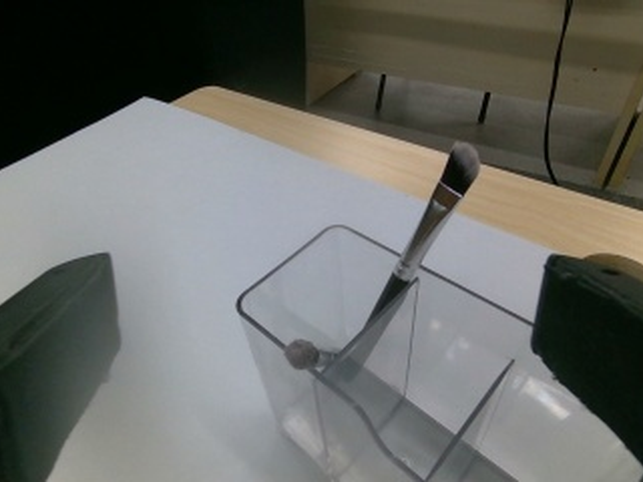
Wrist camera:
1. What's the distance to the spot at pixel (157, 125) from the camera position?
493 millimetres
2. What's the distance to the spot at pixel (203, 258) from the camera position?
326 millimetres
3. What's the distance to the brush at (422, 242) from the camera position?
158 millimetres
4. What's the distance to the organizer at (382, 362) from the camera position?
184 millimetres
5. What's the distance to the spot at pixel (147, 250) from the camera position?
338 millimetres
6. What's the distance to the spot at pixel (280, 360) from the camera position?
157 millimetres
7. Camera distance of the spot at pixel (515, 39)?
1243 millimetres
